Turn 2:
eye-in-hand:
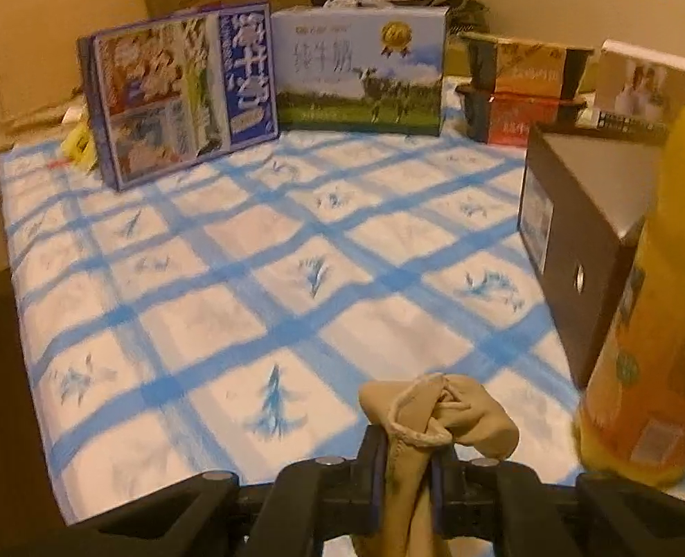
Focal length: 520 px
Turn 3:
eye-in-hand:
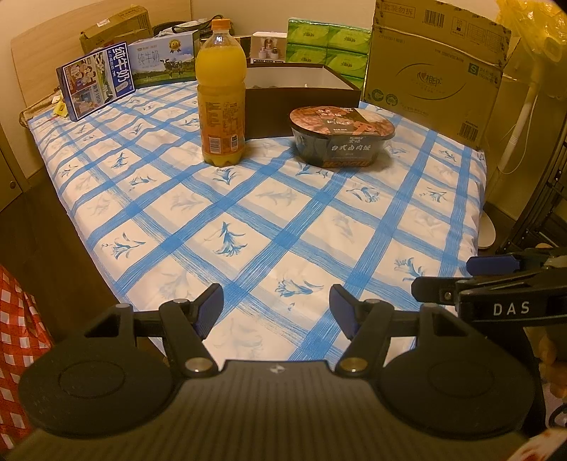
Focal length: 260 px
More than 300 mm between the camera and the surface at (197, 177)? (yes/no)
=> Yes.
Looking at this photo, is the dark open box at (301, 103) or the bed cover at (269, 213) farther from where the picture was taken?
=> The dark open box.
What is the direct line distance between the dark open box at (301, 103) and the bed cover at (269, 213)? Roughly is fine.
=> 269 mm.
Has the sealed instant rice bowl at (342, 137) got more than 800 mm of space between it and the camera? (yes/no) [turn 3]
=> No.
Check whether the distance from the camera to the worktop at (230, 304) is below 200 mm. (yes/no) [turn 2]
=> No.
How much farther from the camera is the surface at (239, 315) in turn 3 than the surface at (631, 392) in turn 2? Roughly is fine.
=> 57 mm.
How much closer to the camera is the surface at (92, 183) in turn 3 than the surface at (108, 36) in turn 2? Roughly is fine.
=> 126 mm.
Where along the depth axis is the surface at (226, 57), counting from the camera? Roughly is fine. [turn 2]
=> 701 mm.
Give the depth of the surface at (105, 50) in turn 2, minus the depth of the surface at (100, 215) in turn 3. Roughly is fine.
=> 189 mm.
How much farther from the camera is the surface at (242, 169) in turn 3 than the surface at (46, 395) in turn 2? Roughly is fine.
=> 128 mm.
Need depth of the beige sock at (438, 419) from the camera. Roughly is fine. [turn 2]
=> 138 mm.
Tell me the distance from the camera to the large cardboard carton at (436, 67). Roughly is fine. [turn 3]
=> 540 mm.
